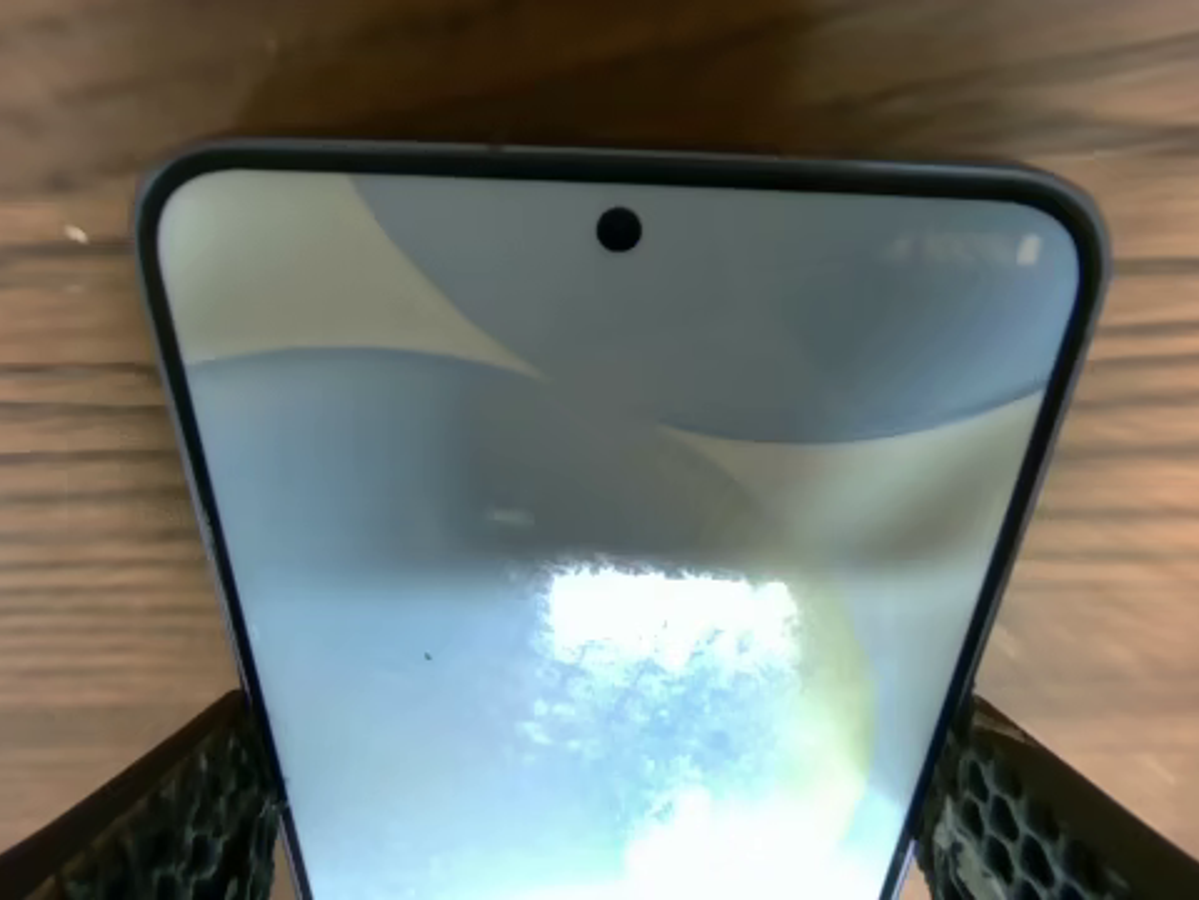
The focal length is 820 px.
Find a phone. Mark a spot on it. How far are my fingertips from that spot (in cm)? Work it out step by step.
Where the fingertips would meet: pixel (608, 739), depth ≈ 9.5 cm
Phone: pixel (618, 403), depth ≈ 6.7 cm
Ahead = object depth − fingertip depth = 6.7 − 9.5 = -2.8 cm
Right of the fingertips ≈ 0.1 cm
Down from the fingertips ≈ -3.8 cm
Straight-line distance = √(ahead² + right² + down²) = √((-2.8)² + 0.1² + (-3.8)²) = 4.7 cm
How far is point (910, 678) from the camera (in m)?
0.08
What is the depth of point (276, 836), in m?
0.09
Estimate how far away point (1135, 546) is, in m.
0.10
